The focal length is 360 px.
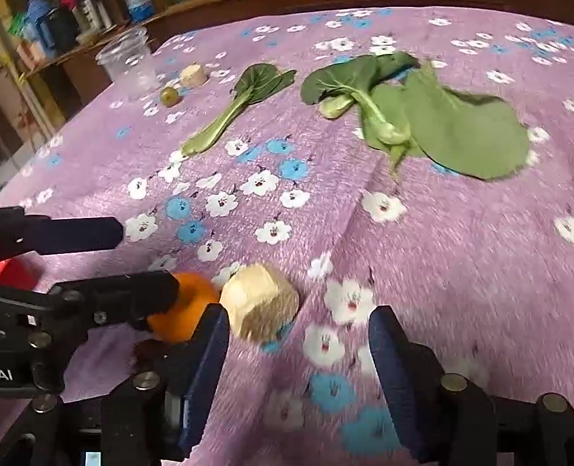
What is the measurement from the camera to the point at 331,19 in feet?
1.51

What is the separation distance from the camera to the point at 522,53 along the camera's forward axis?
0.998ft

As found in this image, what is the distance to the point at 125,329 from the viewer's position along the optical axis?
0.19 m

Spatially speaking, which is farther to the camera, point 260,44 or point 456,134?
point 260,44

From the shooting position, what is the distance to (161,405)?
0.243 ft

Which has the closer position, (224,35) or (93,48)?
(224,35)

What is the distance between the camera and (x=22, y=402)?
162 mm

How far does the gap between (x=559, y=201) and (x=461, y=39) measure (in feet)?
0.94

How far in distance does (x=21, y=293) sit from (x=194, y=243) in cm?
12.9

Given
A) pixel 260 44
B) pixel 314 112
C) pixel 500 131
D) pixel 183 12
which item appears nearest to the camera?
pixel 500 131

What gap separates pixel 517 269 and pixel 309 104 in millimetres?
222

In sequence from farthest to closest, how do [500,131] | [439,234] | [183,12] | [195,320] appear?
1. [183,12]
2. [500,131]
3. [439,234]
4. [195,320]

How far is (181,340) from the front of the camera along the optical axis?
0.510 ft

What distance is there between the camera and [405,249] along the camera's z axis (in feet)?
0.59

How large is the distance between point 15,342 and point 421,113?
0.849 ft

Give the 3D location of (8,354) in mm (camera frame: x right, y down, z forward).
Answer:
(-81, 36, 75)

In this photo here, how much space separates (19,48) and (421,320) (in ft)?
7.37

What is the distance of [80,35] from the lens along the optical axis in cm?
127.3

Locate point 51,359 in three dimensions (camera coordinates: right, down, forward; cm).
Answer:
(-6.7, 3.7, 8.1)

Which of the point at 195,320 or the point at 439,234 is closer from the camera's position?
the point at 195,320

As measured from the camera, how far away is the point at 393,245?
0.18 m

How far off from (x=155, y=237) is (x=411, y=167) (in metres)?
0.18

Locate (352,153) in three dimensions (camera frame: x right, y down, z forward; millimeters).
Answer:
(45, -54, 239)
